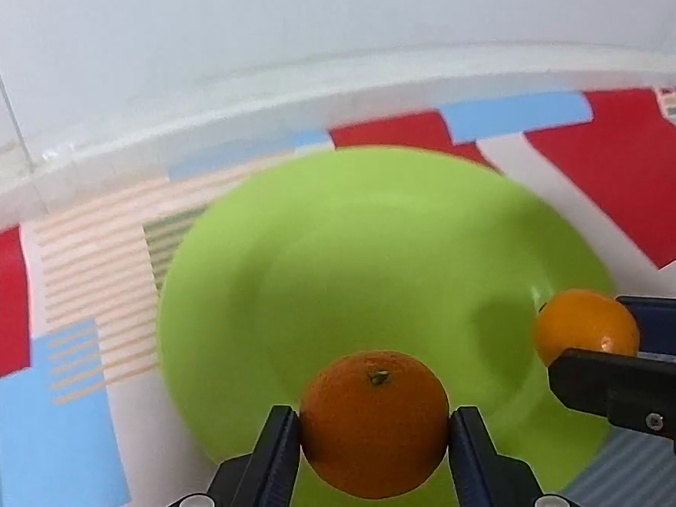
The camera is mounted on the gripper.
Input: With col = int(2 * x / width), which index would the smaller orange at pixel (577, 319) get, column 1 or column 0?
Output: Column 1
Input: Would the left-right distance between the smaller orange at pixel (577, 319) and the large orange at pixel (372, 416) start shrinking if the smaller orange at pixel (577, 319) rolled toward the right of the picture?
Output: No
